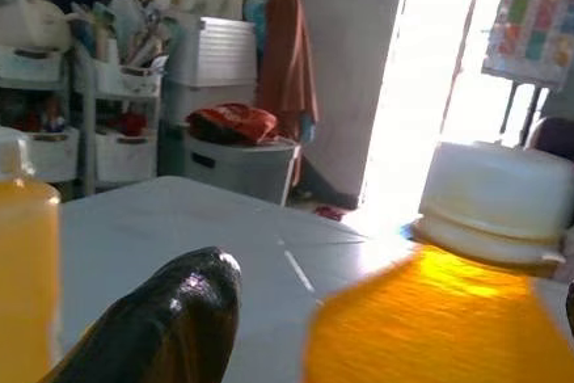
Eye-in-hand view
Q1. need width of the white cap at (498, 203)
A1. 2.6 centimetres

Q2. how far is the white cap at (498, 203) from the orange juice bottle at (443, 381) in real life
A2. 3.3 centimetres

